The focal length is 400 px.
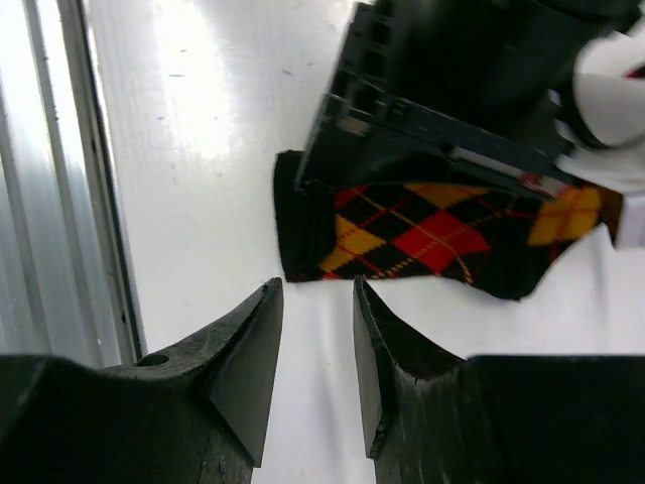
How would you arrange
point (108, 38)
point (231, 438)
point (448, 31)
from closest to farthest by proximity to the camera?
point (231, 438) < point (448, 31) < point (108, 38)

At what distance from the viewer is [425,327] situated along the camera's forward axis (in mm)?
255

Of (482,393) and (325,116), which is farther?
(325,116)

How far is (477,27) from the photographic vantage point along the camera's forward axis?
12.3 centimetres

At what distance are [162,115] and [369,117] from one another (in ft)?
0.500

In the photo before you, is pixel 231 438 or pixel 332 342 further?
pixel 332 342

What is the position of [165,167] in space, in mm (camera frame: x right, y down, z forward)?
(-100, -44, 240)

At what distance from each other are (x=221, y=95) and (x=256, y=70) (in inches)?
1.03

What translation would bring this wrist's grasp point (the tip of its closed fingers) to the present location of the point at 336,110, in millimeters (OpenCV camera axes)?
(7, -70, 8)

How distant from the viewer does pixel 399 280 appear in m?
0.253

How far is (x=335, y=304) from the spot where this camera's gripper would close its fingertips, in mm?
105

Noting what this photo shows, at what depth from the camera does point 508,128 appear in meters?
0.145

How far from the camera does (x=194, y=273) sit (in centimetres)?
24.6

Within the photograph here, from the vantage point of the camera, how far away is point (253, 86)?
0.239 metres

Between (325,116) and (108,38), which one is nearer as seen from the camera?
(325,116)

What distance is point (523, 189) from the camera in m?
0.165

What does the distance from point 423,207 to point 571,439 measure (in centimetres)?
22.2

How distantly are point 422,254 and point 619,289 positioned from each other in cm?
13.7

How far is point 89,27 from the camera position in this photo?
232 mm

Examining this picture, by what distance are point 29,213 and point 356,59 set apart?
0.216 metres

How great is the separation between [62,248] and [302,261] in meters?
0.146

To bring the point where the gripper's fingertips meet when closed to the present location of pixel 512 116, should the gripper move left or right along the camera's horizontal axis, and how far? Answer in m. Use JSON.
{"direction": "right", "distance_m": 0.073}

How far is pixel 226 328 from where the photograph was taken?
0.098 meters

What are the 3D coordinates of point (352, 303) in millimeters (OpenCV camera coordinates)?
(14, 40, 252)

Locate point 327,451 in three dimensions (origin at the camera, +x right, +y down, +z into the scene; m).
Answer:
(-0.002, 0.138, 0.258)

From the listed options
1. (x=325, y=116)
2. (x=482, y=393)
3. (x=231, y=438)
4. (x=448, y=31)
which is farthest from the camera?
(x=325, y=116)

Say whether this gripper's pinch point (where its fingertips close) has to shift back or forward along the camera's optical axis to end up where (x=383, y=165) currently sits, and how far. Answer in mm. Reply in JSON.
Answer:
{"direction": "forward", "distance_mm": 51}
